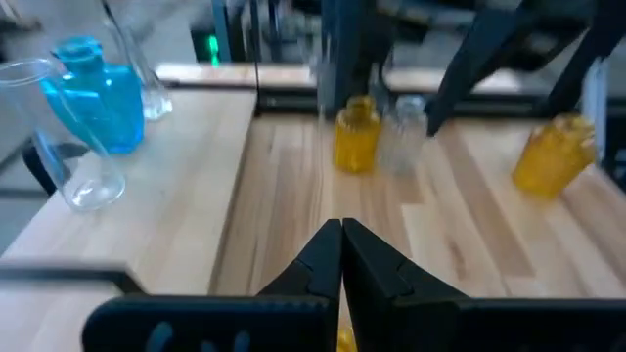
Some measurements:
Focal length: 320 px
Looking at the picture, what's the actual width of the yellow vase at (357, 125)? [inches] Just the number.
2.3
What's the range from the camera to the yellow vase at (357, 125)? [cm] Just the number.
41.1
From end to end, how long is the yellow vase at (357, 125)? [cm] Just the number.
10.6
